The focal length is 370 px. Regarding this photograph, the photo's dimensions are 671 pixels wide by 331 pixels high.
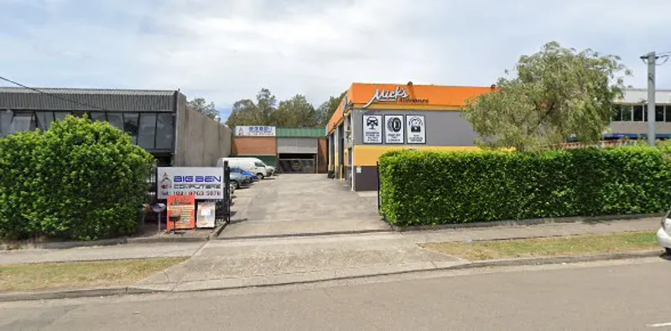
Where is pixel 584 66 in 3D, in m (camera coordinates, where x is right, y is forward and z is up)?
(8.18, 12.26, 3.25)

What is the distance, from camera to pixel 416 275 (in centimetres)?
691

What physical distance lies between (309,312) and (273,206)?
11164 mm

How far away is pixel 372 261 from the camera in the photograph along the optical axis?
7660 mm

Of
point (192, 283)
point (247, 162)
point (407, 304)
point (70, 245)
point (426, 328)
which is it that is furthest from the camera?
point (247, 162)

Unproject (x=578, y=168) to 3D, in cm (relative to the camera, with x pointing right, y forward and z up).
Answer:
(757, 1162, -8)

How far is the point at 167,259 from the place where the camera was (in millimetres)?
8234

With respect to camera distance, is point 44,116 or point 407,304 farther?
point 44,116

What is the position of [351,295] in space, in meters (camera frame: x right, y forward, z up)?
(0.25, 5.81, -2.03)

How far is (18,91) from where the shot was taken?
21469mm

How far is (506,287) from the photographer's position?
5.96 metres

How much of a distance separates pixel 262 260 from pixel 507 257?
201 inches

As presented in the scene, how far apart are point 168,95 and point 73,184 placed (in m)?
13.6

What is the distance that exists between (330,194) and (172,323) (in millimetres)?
15095

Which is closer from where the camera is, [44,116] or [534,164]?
[534,164]

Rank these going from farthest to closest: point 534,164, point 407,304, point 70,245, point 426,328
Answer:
point 534,164, point 70,245, point 407,304, point 426,328

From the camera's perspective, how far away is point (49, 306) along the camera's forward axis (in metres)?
5.75

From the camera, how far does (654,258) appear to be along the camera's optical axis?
7754 millimetres

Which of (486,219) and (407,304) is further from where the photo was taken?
(486,219)

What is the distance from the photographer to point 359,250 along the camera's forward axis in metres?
8.55

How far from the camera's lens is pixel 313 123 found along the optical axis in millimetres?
63875

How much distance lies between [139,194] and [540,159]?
11968 millimetres

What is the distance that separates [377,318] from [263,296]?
2.03 meters
